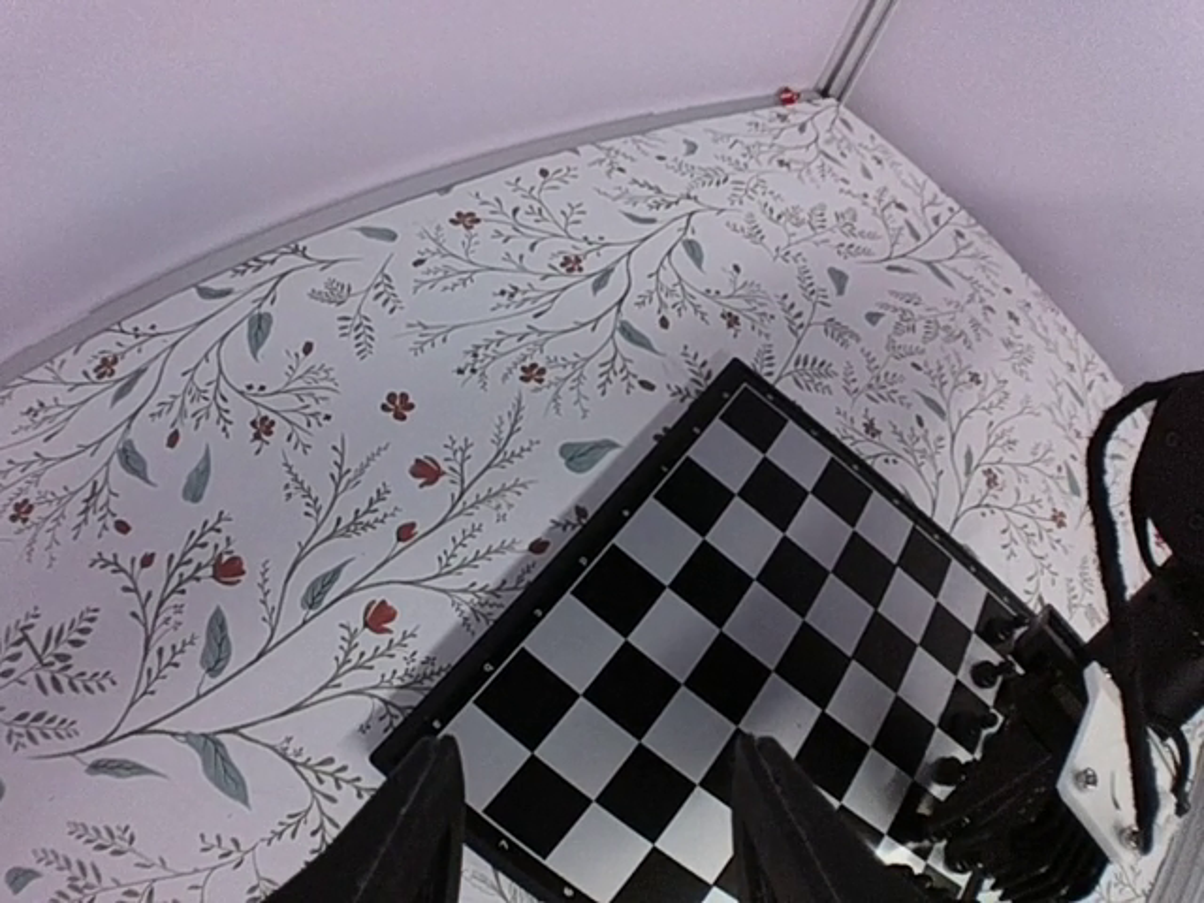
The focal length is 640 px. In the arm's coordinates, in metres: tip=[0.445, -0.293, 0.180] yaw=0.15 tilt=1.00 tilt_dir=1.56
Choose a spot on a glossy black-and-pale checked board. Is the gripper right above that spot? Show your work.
Glossy black-and-pale checked board: pixel (755, 587)
Spot straight below the gripper: (504, 778)
Gap right in the image: about 0.113 m
Gap up in the image: about 0.087 m
Image right, in the arm's axes = (cos(yaw), sin(yaw)) = (cos(0.15), sin(0.15)) = (0.989, 0.149)
Image up, in the arm's axes = (-sin(yaw), cos(yaw)) = (-0.149, 0.989)
Move = gap right * image right + gap up * image up = 0.113 * (0.989, 0.149) + 0.087 * (-0.149, 0.989) = (0.099, 0.103) m
Target = tip + move = (0.445, -0.293) + (0.099, 0.103) = (0.544, -0.190) m
Length of the move = sqrt(0.099^2 + 0.103^2) = 0.143 m
Lined up (within 0.02 m)? 0.143 >= 0.02, so no
